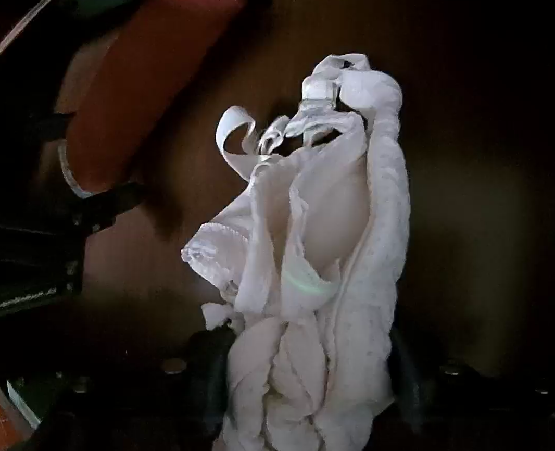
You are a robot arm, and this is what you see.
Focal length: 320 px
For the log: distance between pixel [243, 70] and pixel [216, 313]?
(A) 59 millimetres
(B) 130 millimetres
B
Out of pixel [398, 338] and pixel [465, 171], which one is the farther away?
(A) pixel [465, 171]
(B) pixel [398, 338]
A
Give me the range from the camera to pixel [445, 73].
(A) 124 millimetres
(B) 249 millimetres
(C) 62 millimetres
A
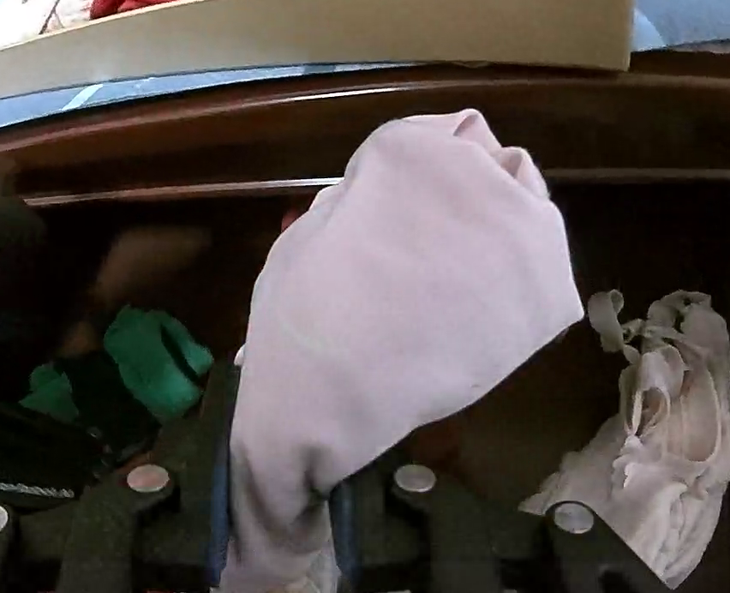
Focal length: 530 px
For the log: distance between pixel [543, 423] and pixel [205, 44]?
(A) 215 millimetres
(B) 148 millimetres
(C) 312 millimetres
A
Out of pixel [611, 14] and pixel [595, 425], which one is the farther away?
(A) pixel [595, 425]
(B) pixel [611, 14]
A
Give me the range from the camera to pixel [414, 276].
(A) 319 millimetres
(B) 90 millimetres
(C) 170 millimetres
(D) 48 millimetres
B
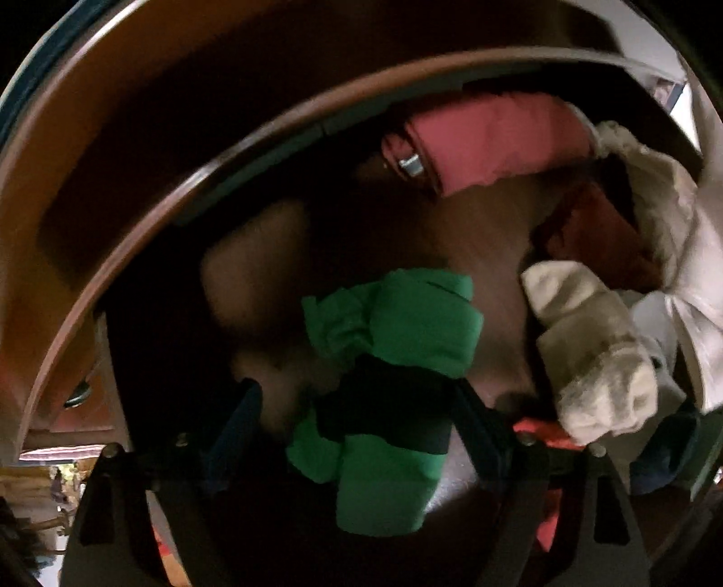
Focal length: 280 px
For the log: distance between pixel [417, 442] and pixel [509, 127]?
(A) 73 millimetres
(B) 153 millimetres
B
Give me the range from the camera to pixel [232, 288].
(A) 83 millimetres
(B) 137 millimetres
B
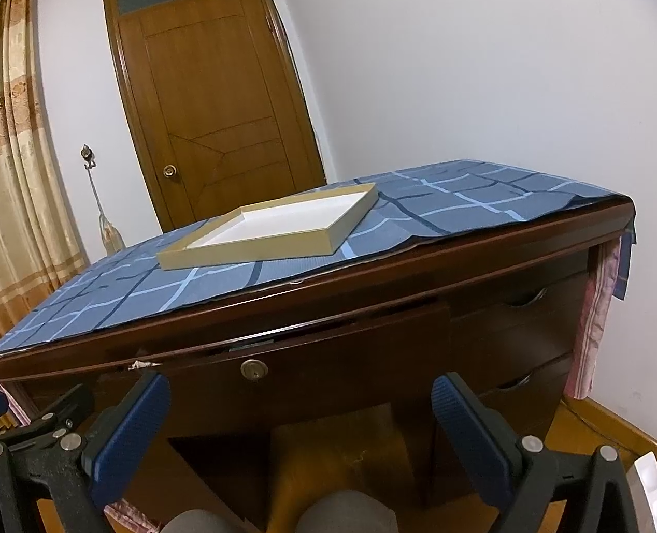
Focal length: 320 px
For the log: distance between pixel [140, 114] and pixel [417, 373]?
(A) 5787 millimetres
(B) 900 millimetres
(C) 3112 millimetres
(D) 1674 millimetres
D
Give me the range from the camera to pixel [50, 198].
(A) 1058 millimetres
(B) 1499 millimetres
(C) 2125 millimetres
A
